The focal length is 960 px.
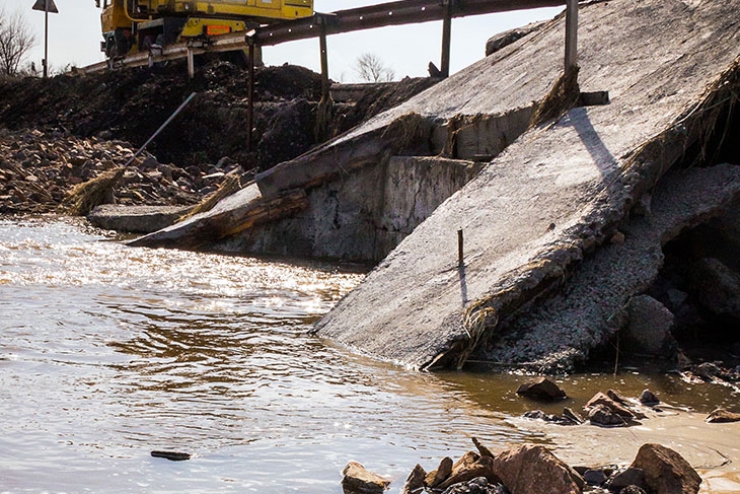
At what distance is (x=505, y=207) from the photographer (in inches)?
249

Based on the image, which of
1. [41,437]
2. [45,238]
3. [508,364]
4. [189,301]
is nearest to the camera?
[41,437]

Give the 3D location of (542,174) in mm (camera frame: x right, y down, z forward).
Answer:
(1156, -483, 6448)

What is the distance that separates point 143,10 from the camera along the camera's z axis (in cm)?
2230

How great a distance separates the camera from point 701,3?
789cm

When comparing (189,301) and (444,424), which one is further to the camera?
(189,301)

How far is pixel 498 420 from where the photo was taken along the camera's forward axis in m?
4.19

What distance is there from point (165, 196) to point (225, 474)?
12.1 m

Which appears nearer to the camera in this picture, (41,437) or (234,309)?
(41,437)

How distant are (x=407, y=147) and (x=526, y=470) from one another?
638 cm

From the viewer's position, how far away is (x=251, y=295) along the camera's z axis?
7603mm

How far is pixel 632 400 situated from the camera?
4.52 meters

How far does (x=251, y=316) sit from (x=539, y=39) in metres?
4.84

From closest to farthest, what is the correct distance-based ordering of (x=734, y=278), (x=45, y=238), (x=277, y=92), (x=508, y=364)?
(x=508, y=364) < (x=734, y=278) < (x=45, y=238) < (x=277, y=92)

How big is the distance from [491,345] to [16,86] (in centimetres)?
2555

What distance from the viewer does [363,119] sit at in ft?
50.8

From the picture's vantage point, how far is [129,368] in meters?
5.10

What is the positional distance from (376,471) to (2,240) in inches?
331

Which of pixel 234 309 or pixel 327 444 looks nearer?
pixel 327 444

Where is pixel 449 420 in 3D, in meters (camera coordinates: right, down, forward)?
(0.34, 0.75, 4.18)

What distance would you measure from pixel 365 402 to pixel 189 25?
18458 mm

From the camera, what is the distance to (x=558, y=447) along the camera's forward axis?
3.75 meters

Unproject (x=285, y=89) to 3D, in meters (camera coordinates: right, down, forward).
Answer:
(-1.83, -3.40, 20.58)
